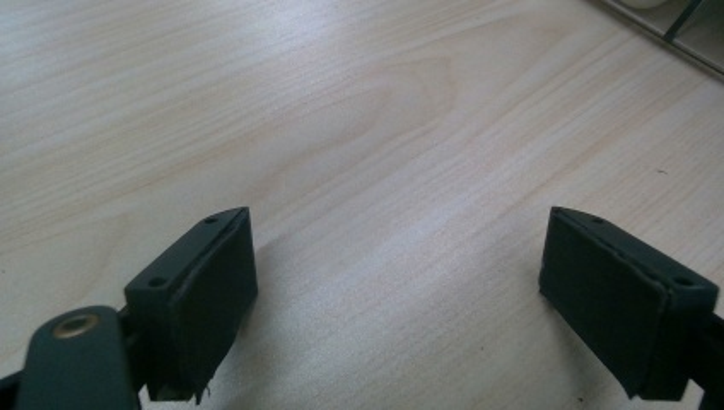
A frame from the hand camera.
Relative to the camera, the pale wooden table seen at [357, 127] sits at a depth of 13 centimetres.
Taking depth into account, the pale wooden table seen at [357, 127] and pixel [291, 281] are 6 centimetres apart.
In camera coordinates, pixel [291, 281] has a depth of 10 centimetres.
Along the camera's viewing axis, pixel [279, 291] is 10 centimetres out.
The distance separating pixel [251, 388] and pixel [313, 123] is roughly 8 centimetres.
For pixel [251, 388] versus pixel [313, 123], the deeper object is pixel [313, 123].
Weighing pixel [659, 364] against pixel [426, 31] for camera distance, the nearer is pixel [659, 364].
